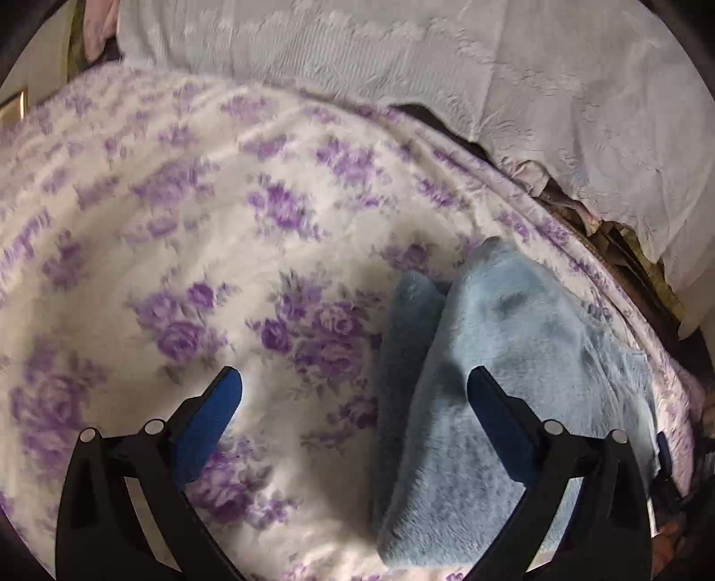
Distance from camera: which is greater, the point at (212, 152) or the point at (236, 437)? the point at (212, 152)
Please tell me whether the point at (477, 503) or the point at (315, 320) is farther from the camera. the point at (315, 320)
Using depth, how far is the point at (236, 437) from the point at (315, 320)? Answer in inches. around 3 inches
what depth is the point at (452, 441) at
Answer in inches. around 4 inches
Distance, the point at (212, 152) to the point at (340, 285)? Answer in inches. around 7 inches
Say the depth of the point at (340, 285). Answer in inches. around 7 inches
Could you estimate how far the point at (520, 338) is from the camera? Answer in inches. around 6 inches
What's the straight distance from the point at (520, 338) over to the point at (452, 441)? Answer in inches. around 4 inches
